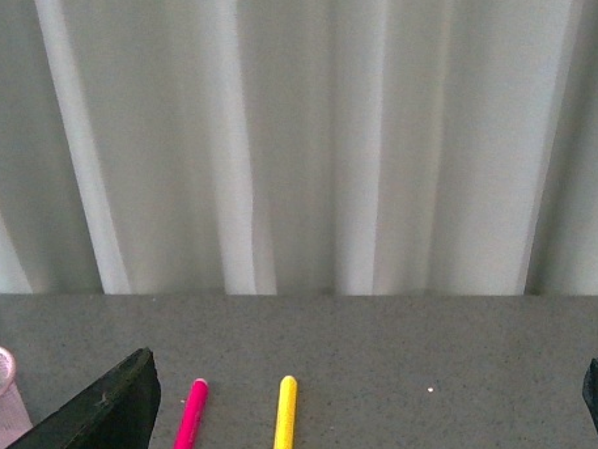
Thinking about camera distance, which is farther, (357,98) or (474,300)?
(474,300)

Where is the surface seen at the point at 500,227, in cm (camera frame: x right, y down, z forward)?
(24.2, 0.3, 61.6)

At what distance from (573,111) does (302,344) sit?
0.397 metres

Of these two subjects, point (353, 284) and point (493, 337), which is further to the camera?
point (353, 284)

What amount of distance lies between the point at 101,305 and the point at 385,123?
40.1 centimetres

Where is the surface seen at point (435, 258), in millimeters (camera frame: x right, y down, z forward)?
(179, 45, 678)

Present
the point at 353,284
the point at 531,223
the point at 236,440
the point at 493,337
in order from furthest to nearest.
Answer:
1. the point at 353,284
2. the point at 531,223
3. the point at 493,337
4. the point at 236,440

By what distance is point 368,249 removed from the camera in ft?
2.029

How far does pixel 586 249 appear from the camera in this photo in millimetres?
625

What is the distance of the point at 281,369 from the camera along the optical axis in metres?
0.526

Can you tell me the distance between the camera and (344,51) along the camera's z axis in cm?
54.4

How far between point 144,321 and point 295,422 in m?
0.240

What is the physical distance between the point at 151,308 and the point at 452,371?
35.8 centimetres

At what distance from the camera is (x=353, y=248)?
2.077ft

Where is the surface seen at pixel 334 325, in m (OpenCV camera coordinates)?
(0.041, 0.116, 0.594)

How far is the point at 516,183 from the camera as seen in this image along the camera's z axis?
1.920 feet

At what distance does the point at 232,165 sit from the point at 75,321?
0.263 metres

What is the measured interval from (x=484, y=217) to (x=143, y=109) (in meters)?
0.411

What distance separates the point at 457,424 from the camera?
0.451m

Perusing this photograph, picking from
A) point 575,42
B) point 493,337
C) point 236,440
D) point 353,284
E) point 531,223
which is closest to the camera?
point 236,440

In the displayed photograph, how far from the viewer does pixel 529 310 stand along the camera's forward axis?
60.5 cm

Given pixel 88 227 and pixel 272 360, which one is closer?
pixel 272 360

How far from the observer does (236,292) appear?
0.671m
